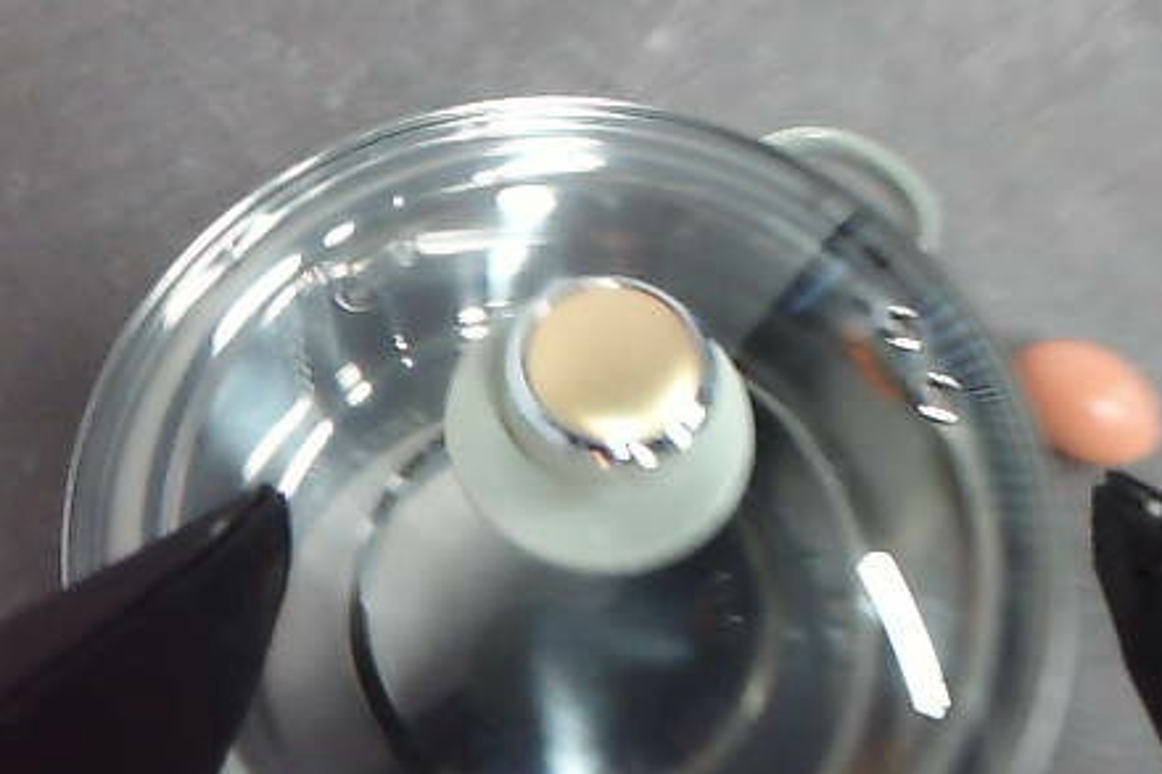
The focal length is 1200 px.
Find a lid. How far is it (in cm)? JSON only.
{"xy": [555, 490], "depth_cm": 26.1}
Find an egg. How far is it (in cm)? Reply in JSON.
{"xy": [1086, 400], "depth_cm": 47.2}
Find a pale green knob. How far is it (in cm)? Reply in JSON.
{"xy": [606, 423], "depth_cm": 25.3}
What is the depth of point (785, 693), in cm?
38.2
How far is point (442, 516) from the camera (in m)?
0.40
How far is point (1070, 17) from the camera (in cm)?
63.3
